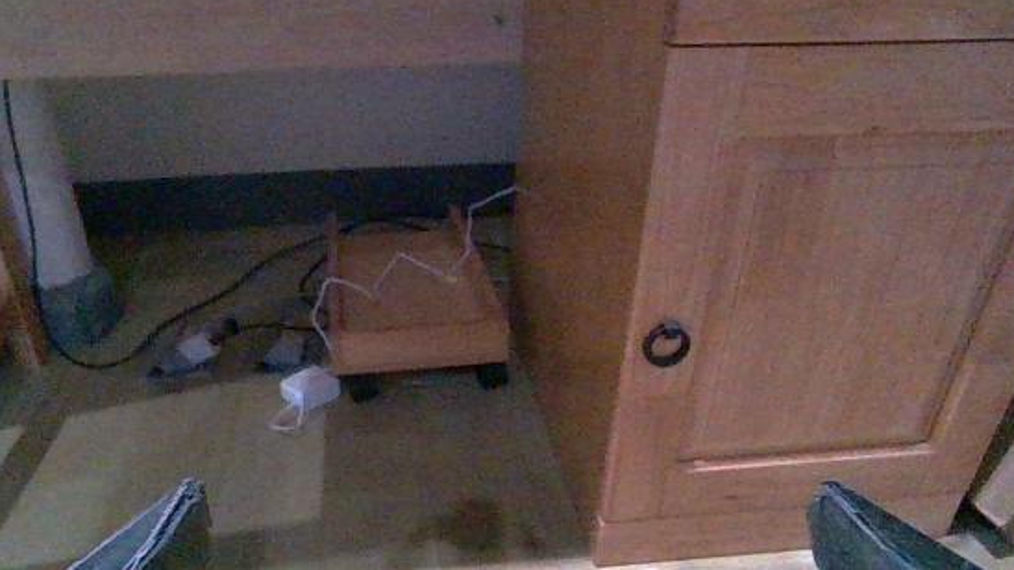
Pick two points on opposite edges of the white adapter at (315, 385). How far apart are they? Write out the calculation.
Physical span ≈ 7.7 cm
Opposite edges: (287, 401), (334, 375)
Span in the image = √((334 - 287)² + (401 - 375)²) = 54 px
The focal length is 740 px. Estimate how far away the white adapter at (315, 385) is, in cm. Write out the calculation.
Depth = focal length × physical span / span in the image = 740 × 7.7 / 54 = 105.5 cm
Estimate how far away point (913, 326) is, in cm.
68.0
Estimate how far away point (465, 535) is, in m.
0.840
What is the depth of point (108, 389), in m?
1.098
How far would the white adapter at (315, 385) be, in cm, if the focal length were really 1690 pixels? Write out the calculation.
Depth = focal length × physical span / span in the image = 1690 × 7.7 / 54 = 241.0 cm
